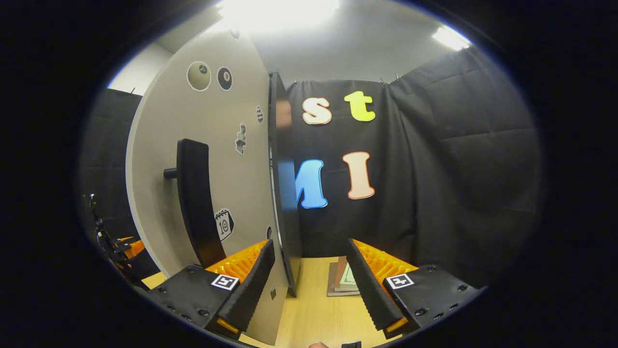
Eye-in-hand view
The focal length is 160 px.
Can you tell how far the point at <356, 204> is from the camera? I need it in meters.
Around 0.793 meters.
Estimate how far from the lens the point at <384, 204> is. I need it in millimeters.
775 millimeters or so.
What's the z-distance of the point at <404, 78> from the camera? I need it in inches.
Depth: 25.0 inches.
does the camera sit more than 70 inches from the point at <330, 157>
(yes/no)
No
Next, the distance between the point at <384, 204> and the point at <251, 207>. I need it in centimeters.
75.1 centimeters or so.
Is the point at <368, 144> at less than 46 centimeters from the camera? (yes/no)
No
